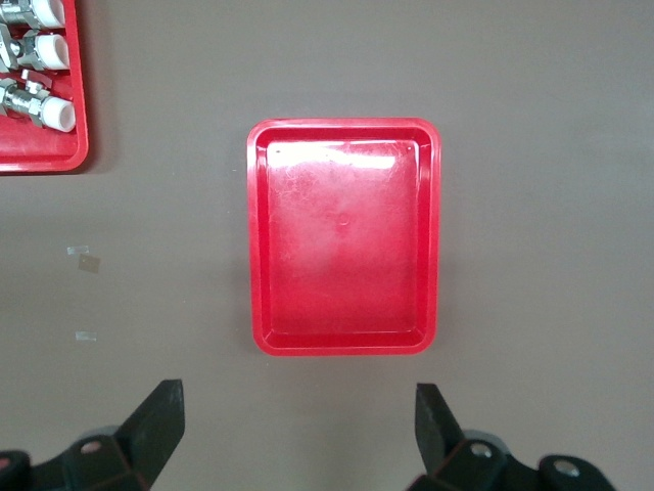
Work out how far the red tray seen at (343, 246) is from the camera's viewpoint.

57.9 centimeters

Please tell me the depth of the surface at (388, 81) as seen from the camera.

55.2 centimeters

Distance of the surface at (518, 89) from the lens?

55.5 centimeters

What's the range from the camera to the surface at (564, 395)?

61.3 centimeters

